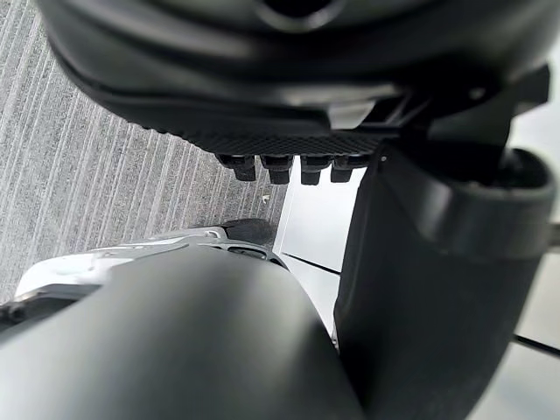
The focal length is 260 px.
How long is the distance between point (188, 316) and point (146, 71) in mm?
54

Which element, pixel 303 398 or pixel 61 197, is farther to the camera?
pixel 61 197

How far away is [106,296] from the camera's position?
0.072 meters

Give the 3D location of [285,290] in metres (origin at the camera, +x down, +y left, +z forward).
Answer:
(0.021, 0.002, 0.083)

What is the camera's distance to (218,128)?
2.55 inches

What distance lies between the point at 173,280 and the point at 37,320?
3.4 cm

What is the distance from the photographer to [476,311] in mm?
43

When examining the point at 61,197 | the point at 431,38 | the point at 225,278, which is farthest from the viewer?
the point at 61,197

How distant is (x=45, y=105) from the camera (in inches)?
20.71

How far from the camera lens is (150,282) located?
0.256 feet

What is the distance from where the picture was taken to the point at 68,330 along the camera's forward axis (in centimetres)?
6.0

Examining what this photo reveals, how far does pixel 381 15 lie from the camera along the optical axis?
3.8 cm

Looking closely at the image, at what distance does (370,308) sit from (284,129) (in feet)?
0.149

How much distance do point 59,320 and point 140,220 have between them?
22.53 inches

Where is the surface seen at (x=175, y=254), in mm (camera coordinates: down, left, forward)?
(12, 45, 102)

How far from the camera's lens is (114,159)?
556 millimetres

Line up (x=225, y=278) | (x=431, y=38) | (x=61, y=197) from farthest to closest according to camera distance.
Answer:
1. (x=61, y=197)
2. (x=225, y=278)
3. (x=431, y=38)

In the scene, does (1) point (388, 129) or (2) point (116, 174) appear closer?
(1) point (388, 129)

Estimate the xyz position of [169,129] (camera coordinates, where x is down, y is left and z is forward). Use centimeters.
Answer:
(-2.5, 3.2, 6.9)

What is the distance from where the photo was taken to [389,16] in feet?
0.125

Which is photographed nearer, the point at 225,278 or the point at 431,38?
the point at 431,38

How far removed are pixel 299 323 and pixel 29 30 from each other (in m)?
0.822
